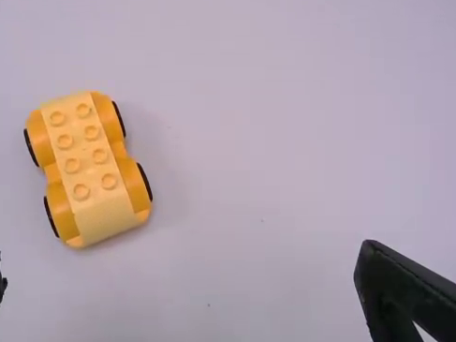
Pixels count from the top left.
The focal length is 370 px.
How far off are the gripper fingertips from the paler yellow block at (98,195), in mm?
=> Approx. 114 mm.
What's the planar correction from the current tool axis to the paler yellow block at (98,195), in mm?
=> 44 mm to the left / 48 mm down.
